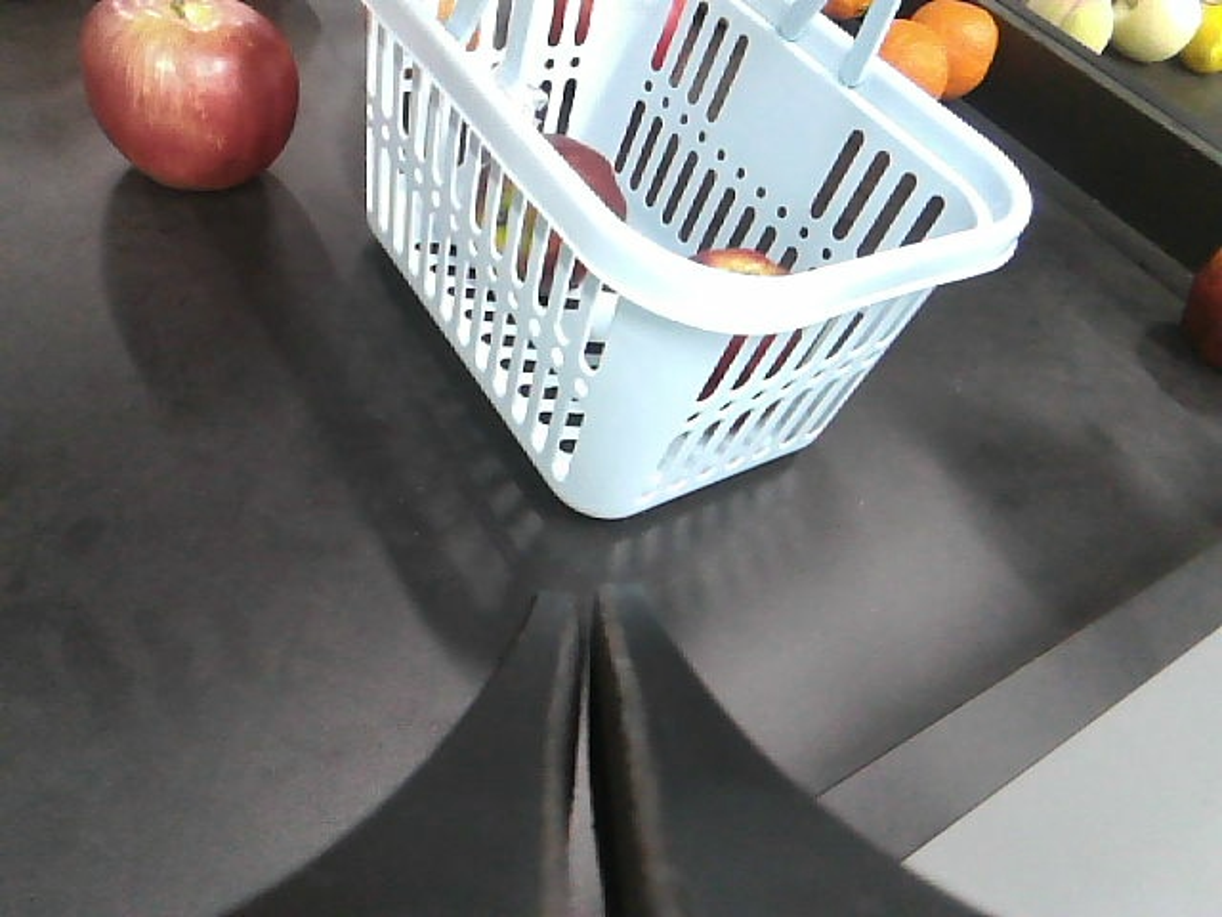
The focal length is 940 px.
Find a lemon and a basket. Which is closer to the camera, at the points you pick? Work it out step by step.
Lemon: pixel (1203, 56), depth ~ 94.9 cm
Basket: pixel (652, 373), depth ~ 31.6 cm
Comparison: 31.6 < 94.9
Closer: basket
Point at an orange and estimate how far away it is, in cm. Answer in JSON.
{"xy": [913, 48], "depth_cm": 67.8}
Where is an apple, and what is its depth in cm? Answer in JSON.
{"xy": [193, 86], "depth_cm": 42.4}
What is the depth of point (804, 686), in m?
0.367
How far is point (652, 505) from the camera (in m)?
0.396
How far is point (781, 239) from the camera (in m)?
0.456
